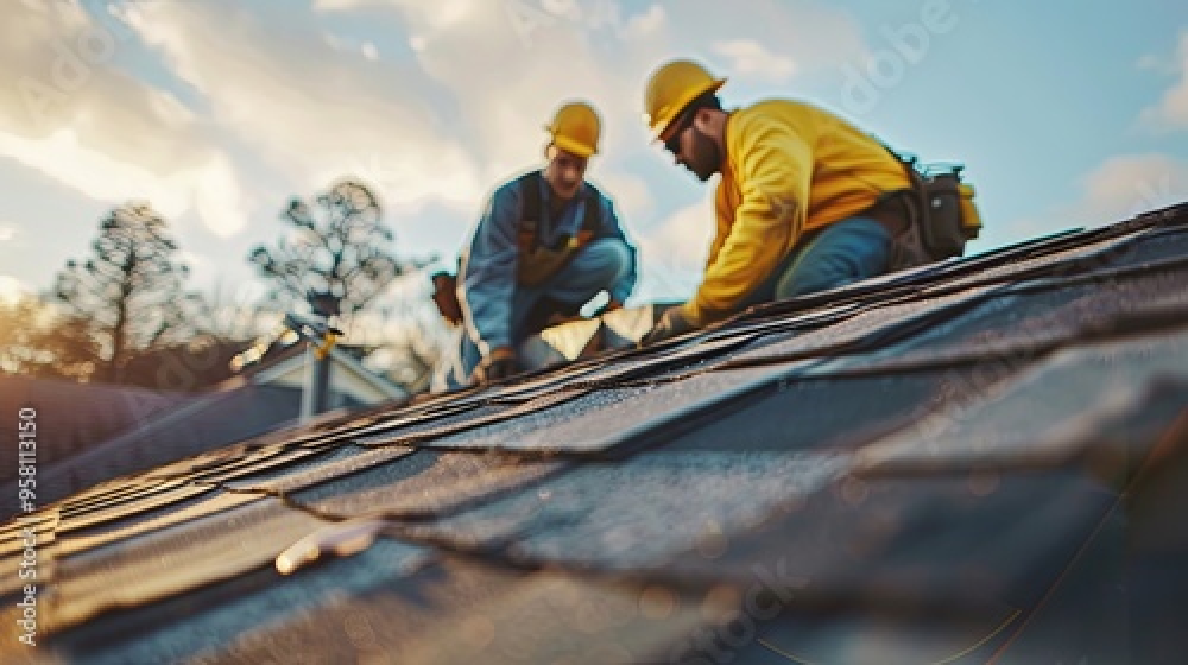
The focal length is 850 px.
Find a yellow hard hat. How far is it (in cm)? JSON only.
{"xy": [675, 91], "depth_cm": 274.7}
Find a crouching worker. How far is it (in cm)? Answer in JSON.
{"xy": [782, 198], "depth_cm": 226.8}
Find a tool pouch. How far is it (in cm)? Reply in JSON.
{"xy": [937, 214], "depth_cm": 250.4}
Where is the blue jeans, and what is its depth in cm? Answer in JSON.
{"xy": [554, 293], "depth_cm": 363.2}
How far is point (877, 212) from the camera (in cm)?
250.0
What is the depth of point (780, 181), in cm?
226.8
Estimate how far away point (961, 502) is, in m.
0.691
